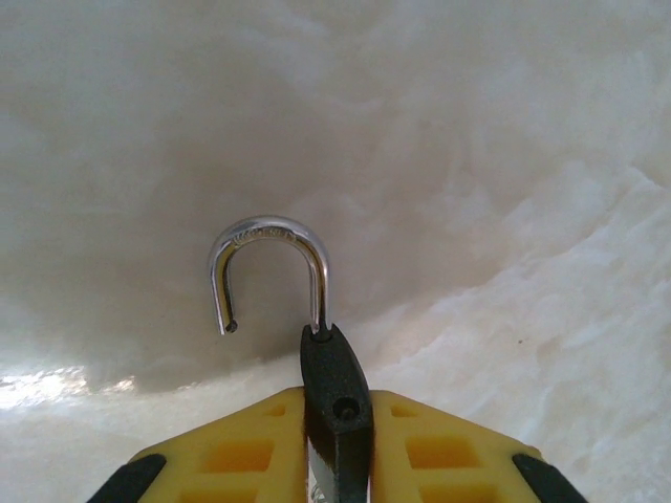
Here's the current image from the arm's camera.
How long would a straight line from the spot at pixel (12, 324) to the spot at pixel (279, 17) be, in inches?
The distance is about 3.2 in.
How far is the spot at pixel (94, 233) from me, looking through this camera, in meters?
Somewhere near 0.082 m.
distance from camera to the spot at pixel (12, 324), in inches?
The camera is 3.2 in from the spot at pixel (12, 324).
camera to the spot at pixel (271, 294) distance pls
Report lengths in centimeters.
It's about 10.1 cm away.
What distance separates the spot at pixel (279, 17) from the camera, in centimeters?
Roughly 8.3 cm from the viewpoint.
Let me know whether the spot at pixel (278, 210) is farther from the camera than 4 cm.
yep
